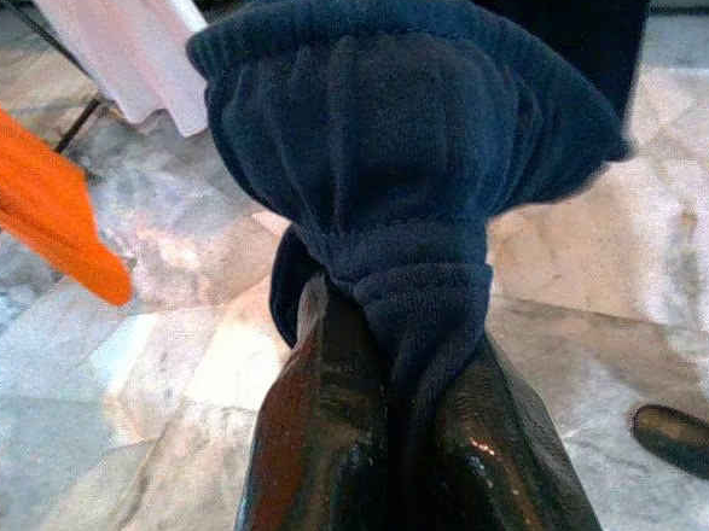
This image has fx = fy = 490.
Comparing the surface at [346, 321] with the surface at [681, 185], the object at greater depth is the surface at [681, 185].
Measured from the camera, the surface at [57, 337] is 37.1 inches away.
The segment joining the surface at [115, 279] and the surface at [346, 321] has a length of 36.7 inches.
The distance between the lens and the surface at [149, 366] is 34.1 inches.
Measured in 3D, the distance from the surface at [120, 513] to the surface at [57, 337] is 14.9 inches.
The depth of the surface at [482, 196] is 3.0 inches.
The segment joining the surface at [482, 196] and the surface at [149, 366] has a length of 35.5 inches.
